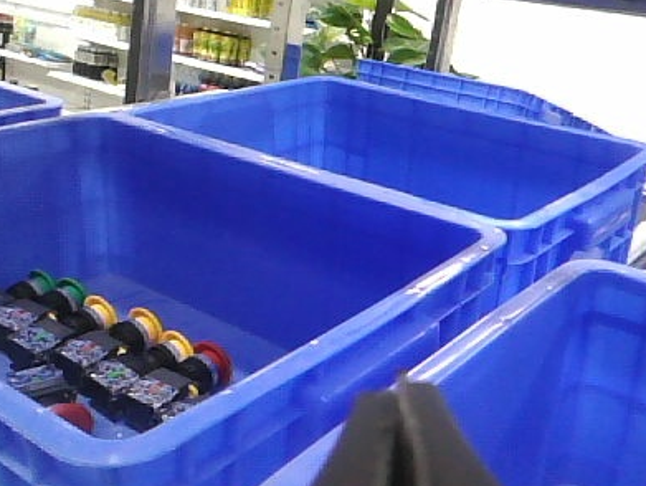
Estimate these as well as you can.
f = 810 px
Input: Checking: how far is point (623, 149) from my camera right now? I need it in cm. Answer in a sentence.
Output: From the viewpoint of this photo, point (623, 149) is 77.9 cm away.
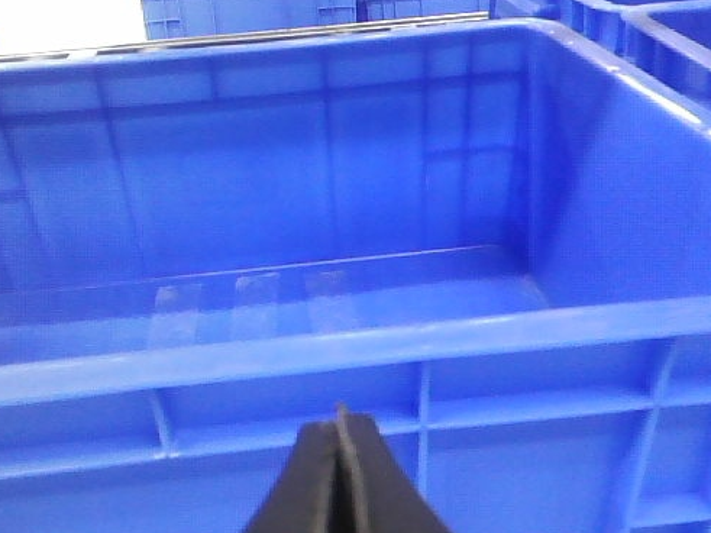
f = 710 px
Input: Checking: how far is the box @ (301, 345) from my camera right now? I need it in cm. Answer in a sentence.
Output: From the viewpoint of this photo, the box @ (301, 345) is 17.9 cm away.
